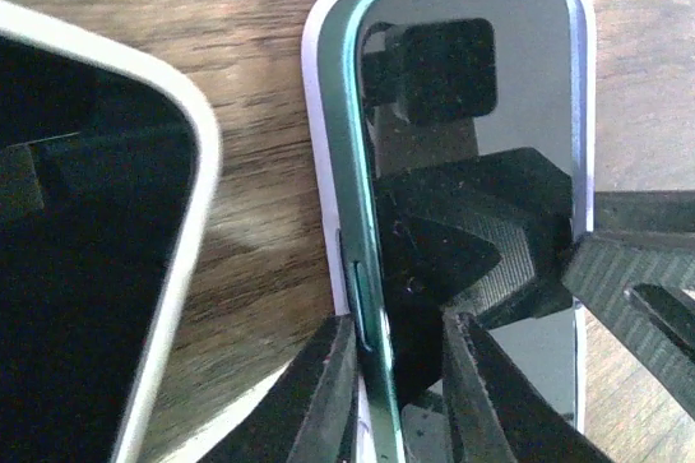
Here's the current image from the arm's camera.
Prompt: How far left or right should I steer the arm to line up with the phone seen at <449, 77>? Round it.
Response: Right: 0.01 meters

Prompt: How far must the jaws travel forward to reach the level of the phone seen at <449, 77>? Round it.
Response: Approx. 0.02 meters

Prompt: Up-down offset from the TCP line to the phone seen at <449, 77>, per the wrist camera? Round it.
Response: Up: 0.05 meters

